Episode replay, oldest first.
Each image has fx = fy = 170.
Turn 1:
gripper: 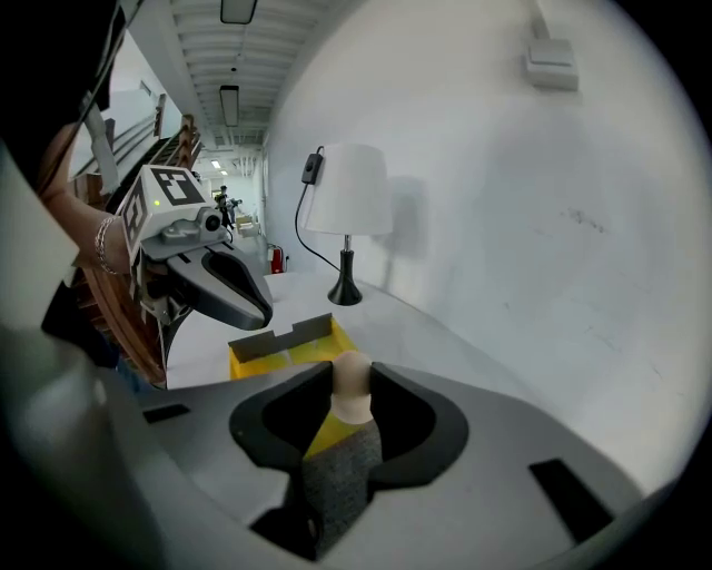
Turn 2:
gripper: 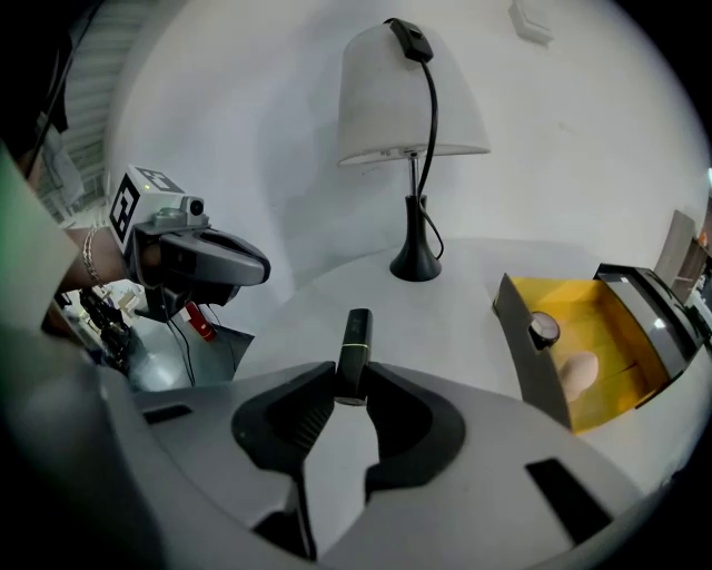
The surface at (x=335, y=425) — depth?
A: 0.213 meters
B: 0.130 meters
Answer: B: 0.130 meters
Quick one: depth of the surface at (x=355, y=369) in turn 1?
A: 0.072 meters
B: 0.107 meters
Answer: B: 0.107 meters
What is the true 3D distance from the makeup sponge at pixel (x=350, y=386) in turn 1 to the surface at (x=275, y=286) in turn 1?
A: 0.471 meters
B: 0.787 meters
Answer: A: 0.471 meters
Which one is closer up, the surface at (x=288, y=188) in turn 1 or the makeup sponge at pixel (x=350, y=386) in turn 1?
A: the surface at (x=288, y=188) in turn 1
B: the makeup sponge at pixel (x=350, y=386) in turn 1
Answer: B: the makeup sponge at pixel (x=350, y=386) in turn 1
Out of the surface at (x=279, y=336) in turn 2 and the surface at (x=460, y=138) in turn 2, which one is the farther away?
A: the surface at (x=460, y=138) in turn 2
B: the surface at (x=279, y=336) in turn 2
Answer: B: the surface at (x=279, y=336) in turn 2
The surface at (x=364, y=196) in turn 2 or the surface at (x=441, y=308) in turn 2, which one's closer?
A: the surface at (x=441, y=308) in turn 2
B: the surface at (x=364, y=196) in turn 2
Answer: A: the surface at (x=441, y=308) in turn 2
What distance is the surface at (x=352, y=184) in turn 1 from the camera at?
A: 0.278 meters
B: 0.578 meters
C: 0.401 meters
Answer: A: 0.278 meters
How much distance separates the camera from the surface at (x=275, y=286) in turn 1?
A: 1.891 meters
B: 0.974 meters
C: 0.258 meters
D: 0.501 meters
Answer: D: 0.501 meters
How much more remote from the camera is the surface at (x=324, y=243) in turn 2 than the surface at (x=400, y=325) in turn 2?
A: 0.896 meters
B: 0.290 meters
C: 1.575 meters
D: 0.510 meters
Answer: B: 0.290 meters
